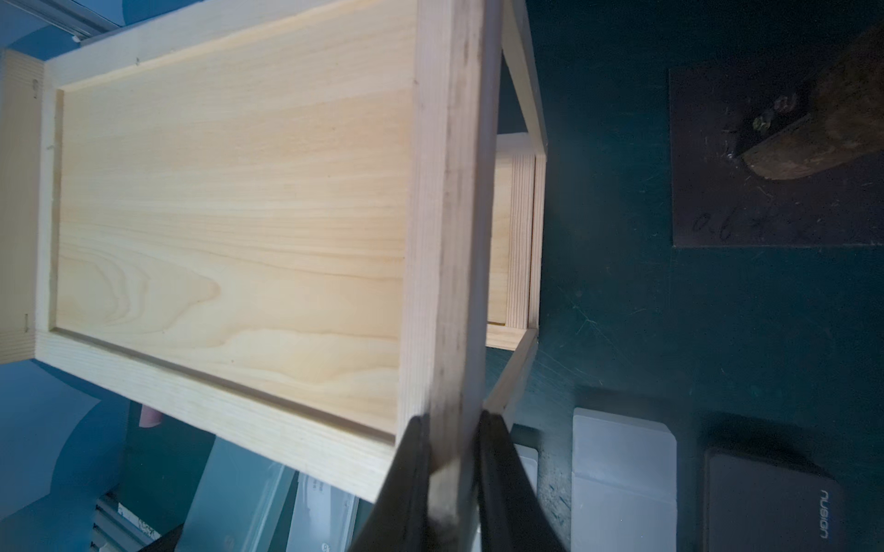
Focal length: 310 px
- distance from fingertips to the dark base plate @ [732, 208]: 11.2 in
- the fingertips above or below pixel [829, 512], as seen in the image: above
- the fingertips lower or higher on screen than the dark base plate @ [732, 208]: lower
